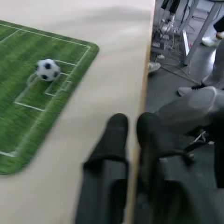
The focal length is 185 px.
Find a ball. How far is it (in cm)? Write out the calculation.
Position in the image: (47, 70)
Endpoints: (37, 70), (60, 70)
Apparent span = 60 - 37 = 23 px
Physical span: about 2.4 cm
Depth = focal length * physical span / apparent span = 185 * 2.4 / 23 = 19.3 cm
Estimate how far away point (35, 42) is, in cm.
24.9
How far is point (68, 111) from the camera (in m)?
0.172
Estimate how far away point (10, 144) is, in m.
0.141
